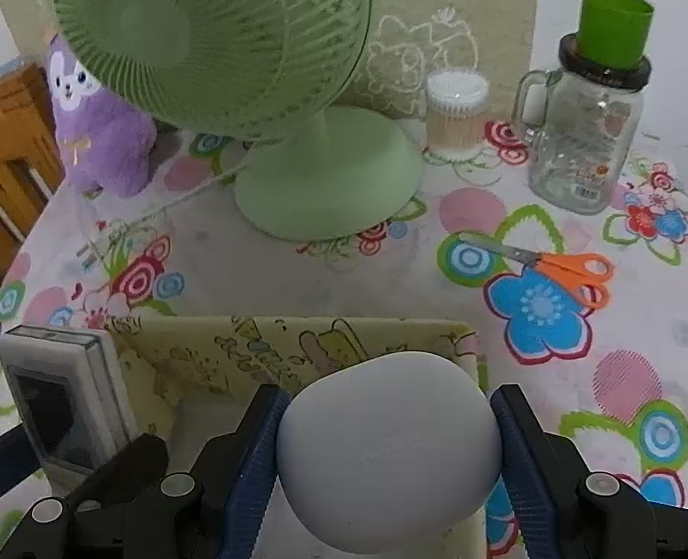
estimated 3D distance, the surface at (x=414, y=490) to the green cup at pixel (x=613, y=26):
299 millimetres
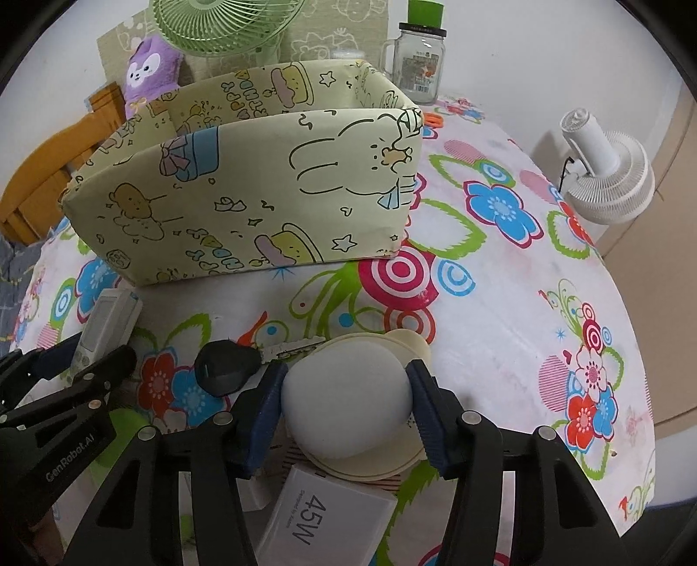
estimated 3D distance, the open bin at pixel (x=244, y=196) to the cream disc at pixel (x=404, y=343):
105 millimetres
